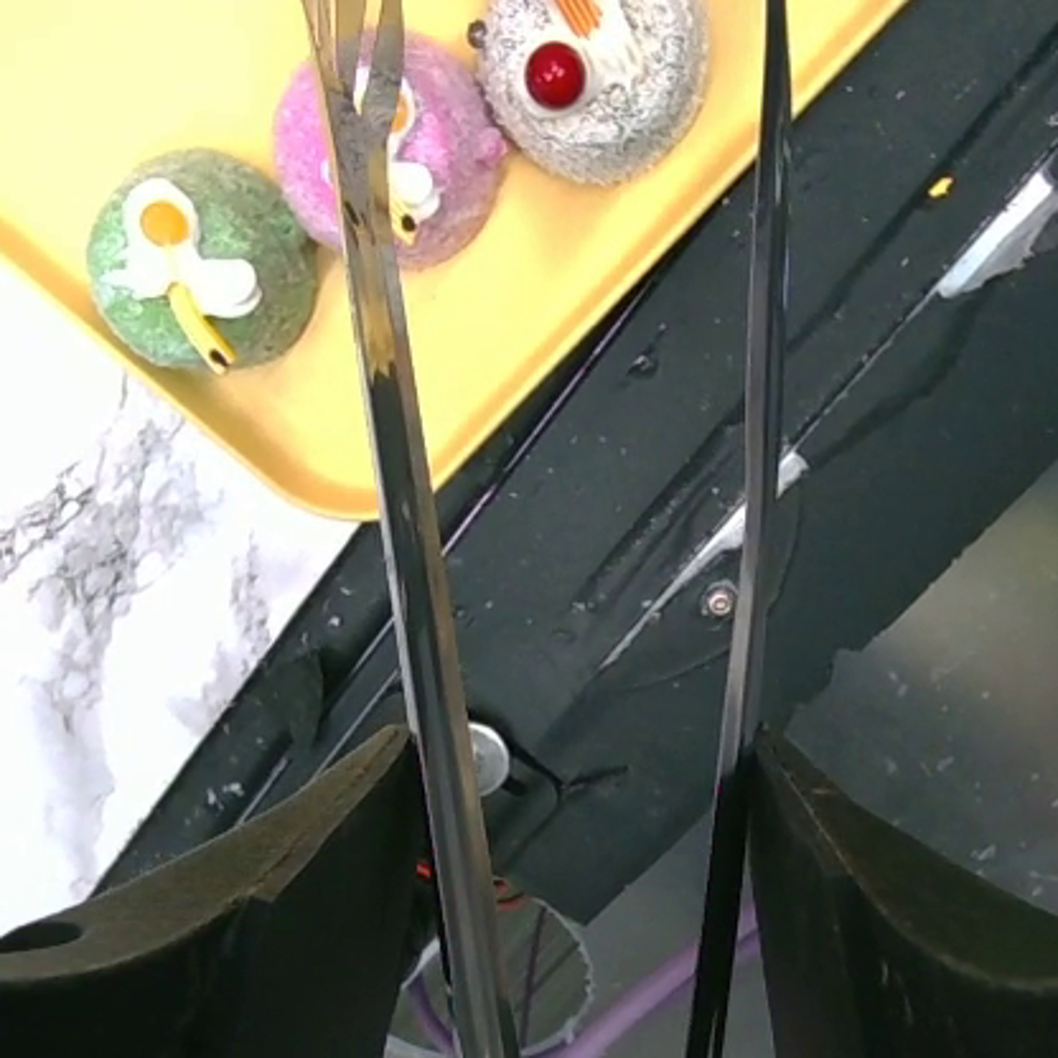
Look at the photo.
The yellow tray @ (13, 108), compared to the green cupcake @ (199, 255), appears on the left side in the image.
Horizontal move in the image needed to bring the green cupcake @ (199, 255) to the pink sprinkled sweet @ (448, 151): right.
